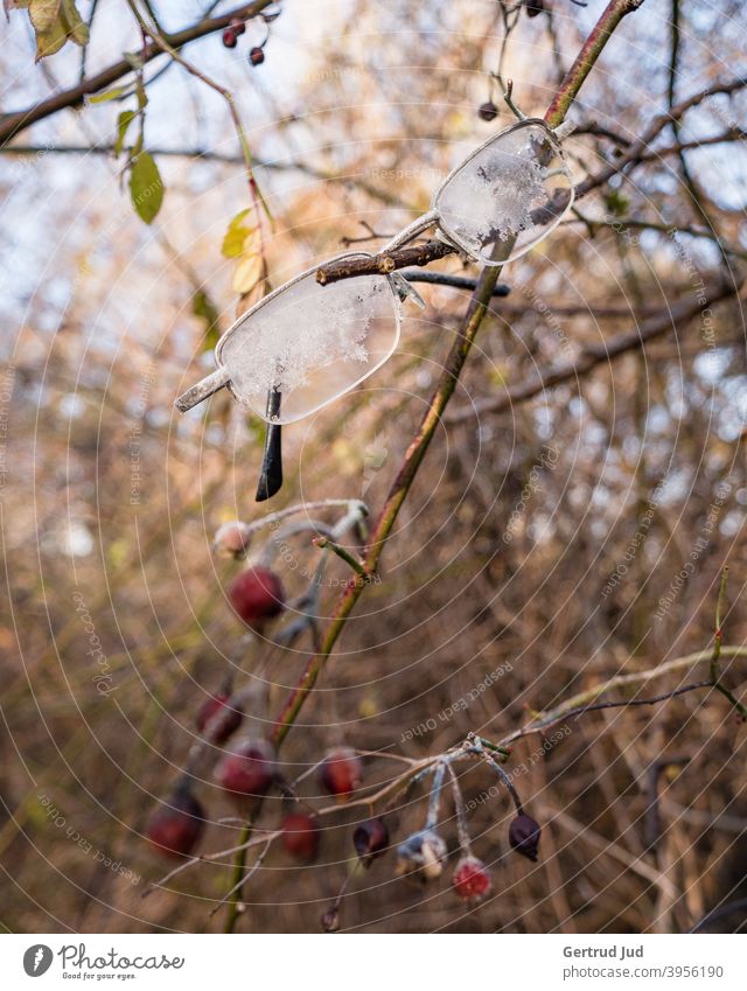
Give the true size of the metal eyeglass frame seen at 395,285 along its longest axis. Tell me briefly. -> Approximately 12.0 cm.
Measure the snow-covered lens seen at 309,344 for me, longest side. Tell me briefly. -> Best guess, 5.0 cm.
